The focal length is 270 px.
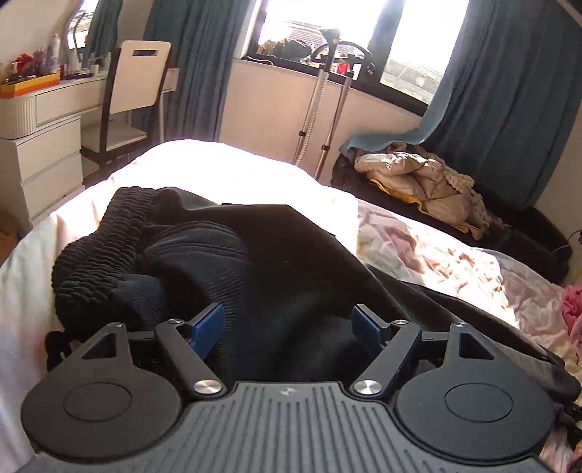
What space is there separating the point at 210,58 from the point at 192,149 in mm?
1261

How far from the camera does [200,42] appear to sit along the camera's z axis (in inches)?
50.59

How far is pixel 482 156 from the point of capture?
135.8 centimetres

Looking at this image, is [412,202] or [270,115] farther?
[270,115]

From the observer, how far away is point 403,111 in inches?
56.64

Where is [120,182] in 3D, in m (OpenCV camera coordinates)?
(-0.301, -0.108, 0.420)

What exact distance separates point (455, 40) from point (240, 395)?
1859 mm

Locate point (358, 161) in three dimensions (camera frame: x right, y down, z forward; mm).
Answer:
(344, -392, 1246)

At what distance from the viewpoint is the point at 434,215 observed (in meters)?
1.15

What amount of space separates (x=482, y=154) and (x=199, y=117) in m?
1.84

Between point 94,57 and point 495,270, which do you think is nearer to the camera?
point 495,270

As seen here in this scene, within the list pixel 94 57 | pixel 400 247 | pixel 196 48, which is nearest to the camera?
pixel 400 247

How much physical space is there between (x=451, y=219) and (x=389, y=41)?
1187mm

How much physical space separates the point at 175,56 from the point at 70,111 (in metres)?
0.93

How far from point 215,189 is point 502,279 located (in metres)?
0.74

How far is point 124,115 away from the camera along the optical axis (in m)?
1.44

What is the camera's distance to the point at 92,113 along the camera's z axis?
0.89 m

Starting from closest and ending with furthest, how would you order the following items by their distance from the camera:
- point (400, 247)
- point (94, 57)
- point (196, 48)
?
point (400, 247) < point (94, 57) < point (196, 48)

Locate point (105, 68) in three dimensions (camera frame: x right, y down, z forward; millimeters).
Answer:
(-914, -875, 926)

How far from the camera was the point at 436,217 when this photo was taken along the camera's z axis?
1151 mm

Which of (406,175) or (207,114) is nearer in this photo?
(406,175)

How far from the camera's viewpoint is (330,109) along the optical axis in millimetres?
1501

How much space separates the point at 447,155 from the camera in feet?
4.71
